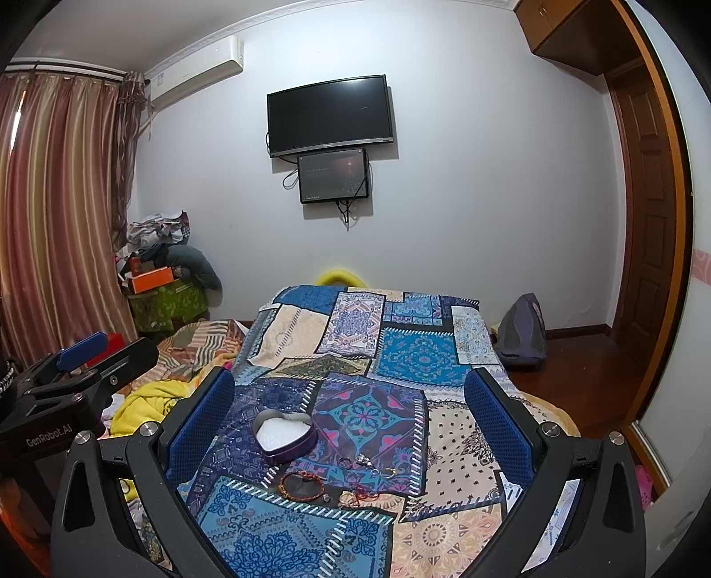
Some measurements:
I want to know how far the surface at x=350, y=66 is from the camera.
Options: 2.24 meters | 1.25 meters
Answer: 1.25 meters
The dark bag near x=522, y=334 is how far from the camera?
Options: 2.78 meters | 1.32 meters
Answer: 1.32 meters
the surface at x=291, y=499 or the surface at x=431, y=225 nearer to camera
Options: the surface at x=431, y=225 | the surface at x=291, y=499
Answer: the surface at x=291, y=499
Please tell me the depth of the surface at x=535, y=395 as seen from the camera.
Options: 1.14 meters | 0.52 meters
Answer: 1.14 meters
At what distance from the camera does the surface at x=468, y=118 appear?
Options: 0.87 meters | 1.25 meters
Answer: 1.25 meters
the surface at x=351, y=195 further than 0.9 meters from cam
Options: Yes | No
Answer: Yes
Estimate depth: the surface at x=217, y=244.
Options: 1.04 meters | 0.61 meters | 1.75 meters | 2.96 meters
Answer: 1.75 meters
